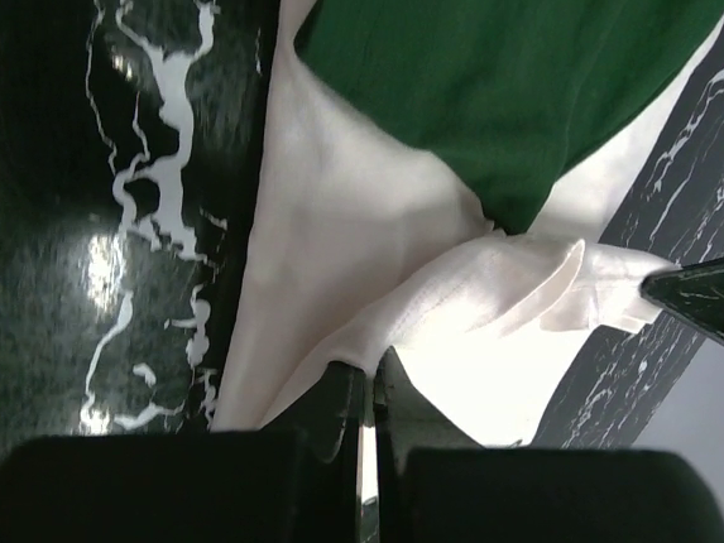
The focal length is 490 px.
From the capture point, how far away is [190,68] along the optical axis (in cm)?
13.7

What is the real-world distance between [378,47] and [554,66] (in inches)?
3.25

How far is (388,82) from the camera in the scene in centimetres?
15.6

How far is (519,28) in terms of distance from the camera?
0.566 ft

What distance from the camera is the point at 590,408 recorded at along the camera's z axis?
0.502 m

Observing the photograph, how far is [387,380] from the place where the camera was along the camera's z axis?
0.350 ft

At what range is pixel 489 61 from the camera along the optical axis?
17.2 centimetres

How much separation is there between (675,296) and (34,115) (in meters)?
0.300

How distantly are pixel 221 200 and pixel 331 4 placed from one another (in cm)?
6.7

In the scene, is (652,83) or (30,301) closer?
(30,301)

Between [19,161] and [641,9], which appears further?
[641,9]

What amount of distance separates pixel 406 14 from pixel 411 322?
0.310ft

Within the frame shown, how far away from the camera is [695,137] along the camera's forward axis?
0.325 metres

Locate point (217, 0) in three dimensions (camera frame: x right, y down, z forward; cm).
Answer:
(-3.8, -7.2, 13.3)

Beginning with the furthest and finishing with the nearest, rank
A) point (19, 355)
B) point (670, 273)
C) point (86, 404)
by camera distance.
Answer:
point (670, 273) → point (86, 404) → point (19, 355)

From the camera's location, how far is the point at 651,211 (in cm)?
34.4

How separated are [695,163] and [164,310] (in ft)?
1.197

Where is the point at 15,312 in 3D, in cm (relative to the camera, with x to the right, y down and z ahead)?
(-10.0, 1.2, 14.3)

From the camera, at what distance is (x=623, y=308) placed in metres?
0.270

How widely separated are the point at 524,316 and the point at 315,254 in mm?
94

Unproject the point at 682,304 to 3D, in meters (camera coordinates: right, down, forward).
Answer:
(0.182, 0.019, 0.270)

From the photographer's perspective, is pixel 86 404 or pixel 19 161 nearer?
pixel 19 161

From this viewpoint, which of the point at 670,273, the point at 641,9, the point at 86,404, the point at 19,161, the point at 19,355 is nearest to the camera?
the point at 19,161
